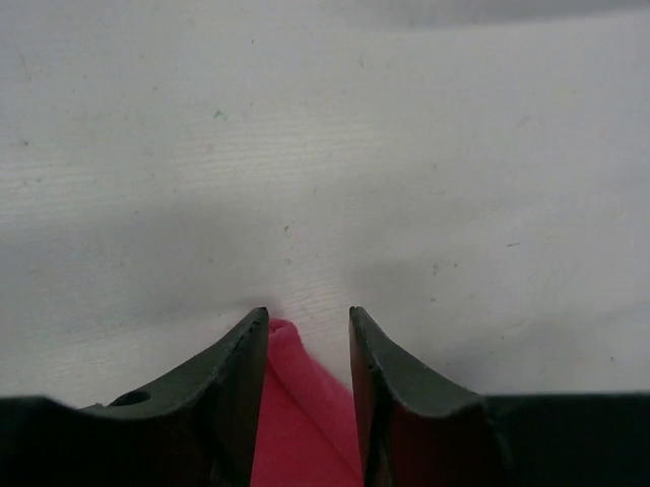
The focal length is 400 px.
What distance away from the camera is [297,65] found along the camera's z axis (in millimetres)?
215

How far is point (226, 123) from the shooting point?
0.208 metres

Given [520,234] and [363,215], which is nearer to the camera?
[363,215]

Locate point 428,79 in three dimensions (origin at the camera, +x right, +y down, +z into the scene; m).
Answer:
(0.058, -0.101, 0.239)

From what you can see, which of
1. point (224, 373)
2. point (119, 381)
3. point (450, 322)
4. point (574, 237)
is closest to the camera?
point (224, 373)

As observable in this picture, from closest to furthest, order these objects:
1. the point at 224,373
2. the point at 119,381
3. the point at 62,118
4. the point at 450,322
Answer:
1. the point at 224,373
2. the point at 62,118
3. the point at 119,381
4. the point at 450,322

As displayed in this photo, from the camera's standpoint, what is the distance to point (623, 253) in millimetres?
305

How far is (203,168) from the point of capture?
0.207 m

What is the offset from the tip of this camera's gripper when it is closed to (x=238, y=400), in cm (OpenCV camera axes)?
(-1.3, 1.1, -5.8)

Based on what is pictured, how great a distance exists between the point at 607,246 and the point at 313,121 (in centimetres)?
24.5

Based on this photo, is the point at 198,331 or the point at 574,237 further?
the point at 574,237

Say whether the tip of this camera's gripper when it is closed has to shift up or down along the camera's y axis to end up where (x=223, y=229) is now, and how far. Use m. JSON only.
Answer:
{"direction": "up", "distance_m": 0.034}

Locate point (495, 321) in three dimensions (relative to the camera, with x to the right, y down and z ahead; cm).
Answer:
(11.5, 5.2, 27.6)

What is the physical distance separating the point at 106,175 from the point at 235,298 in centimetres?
9.1

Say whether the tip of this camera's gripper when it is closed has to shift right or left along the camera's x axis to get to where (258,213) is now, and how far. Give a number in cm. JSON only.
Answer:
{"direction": "left", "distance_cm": 3.2}

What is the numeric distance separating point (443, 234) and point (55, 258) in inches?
8.55

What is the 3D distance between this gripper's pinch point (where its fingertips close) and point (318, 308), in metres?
0.088

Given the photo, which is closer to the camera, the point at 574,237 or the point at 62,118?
the point at 62,118

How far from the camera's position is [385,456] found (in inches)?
2.54

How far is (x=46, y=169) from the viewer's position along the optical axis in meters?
0.187

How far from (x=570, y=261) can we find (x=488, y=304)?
3.02 inches

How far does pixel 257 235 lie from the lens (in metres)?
0.220

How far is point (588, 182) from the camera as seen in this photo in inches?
11.26

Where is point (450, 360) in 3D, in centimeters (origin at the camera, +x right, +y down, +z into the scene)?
(8.1, 7.8, 26.9)

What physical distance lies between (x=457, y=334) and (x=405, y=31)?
19.4cm

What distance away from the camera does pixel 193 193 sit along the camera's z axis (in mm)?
207

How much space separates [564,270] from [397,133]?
16.5cm
